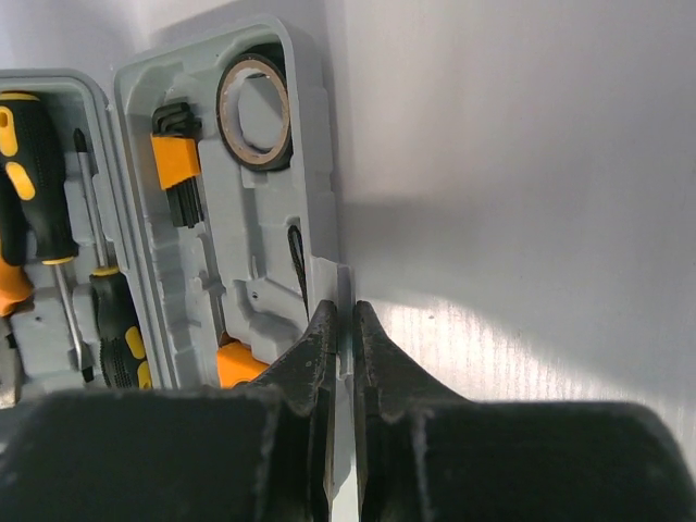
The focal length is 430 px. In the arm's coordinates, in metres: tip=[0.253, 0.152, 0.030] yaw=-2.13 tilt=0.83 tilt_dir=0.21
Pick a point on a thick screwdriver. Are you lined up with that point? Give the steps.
Thick screwdriver: pixel (122, 352)
Where the gripper would land, going straight down: (346, 308)
Offset right in the picture: about -0.157 m
Offset up in the picture: about -0.070 m
Picture right, in the arm's axes = (cos(yaw), sin(yaw)) = (cos(-2.13), sin(-2.13)) = (-0.531, -0.848)
Picture up, in the arm's axes = (-sin(yaw), cos(yaw)) = (0.848, -0.531)
Move = offset right * picture right + offset up * picture up = -0.157 * (-0.531, -0.848) + (-0.070) * (0.848, -0.531) = (0.024, 0.170) m
Target = tip + move = (0.253, 0.152) + (0.024, 0.170) = (0.277, 0.322) m
Distance to move = sqrt(0.024^2 + 0.170^2) = 0.172 m
Lined up (within 0.02 m)? 0.172 >= 0.02, so no
